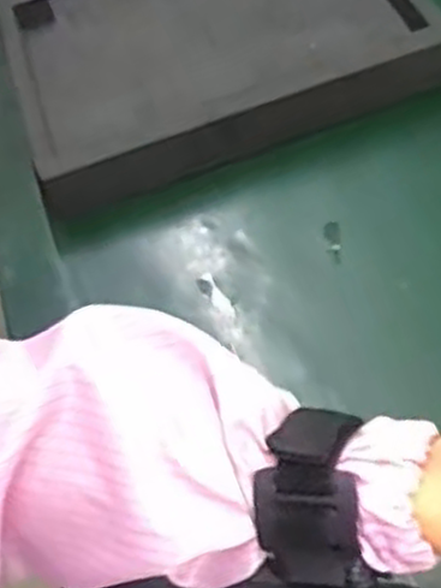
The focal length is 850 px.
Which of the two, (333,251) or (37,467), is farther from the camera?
(333,251)

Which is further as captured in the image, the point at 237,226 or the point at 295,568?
the point at 237,226

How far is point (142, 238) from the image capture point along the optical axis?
0.561m

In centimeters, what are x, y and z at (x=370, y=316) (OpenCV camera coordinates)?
(8.7, 1.3, 49.3)

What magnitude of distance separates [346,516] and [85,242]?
324 mm

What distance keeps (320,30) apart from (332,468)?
1.345ft

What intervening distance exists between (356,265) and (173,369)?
0.224 m

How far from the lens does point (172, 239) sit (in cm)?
54.7

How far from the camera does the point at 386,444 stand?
0.297m

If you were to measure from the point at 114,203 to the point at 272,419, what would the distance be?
0.950 feet

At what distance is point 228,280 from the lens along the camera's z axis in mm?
512

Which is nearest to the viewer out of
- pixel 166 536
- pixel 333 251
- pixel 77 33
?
pixel 166 536

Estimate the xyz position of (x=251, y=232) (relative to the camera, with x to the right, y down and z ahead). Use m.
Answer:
(0.019, -0.038, 0.526)

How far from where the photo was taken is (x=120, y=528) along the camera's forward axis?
309mm

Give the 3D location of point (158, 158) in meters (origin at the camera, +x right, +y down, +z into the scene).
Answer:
(-0.040, -0.088, 0.548)

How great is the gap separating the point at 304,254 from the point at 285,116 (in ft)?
0.318

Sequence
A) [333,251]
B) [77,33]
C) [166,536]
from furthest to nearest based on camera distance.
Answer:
[77,33]
[333,251]
[166,536]

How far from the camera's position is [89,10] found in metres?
0.682

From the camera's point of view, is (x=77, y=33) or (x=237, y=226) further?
(x=77, y=33)

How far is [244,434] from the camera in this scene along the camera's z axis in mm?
294

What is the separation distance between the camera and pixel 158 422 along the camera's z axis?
1.004 ft

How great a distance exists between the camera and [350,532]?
292mm

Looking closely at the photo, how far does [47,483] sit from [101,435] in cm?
2.7
